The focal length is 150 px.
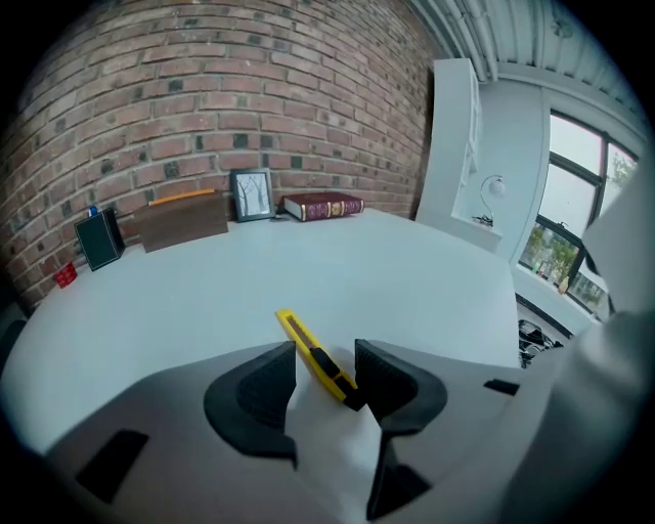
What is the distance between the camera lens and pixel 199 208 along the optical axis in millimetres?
260

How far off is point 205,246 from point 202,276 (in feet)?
0.389

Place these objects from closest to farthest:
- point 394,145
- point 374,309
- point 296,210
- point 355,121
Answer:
1. point 374,309
2. point 296,210
3. point 355,121
4. point 394,145

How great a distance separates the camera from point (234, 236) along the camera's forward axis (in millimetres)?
303

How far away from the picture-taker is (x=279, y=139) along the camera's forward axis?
1.286 feet

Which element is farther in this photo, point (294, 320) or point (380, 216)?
point (380, 216)

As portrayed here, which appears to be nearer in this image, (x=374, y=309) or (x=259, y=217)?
(x=374, y=309)

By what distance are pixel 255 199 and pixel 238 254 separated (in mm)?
242

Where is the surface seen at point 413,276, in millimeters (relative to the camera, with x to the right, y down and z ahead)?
(130, 21, 214)

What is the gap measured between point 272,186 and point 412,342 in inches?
20.60

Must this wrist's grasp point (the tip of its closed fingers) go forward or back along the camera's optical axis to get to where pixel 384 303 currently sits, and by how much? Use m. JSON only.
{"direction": "forward", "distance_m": 0.054}

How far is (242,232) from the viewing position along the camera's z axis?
1.066ft

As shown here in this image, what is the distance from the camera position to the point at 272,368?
7.5 cm

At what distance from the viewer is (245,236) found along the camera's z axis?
305 mm

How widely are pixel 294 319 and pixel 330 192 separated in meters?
0.523

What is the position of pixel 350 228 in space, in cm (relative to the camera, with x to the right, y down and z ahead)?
(6.0, -8.9, 39.2)

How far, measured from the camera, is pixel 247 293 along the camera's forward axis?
0.535 feet

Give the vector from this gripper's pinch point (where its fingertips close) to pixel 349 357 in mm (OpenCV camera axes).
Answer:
(9, 21, -1)

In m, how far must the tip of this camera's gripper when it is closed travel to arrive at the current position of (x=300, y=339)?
0.031

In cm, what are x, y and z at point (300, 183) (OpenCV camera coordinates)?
(-9.4, -27.9, 50.4)

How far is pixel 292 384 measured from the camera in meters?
0.096

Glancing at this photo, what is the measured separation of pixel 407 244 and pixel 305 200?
11.83 inches

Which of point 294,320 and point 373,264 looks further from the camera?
point 373,264

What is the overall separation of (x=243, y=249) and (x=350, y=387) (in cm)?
25.9

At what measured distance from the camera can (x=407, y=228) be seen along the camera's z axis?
450 mm

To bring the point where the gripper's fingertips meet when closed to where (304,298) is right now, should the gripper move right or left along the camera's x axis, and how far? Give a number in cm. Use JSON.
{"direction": "left", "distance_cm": 3.2}

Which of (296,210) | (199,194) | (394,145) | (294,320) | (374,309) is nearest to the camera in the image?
(294,320)
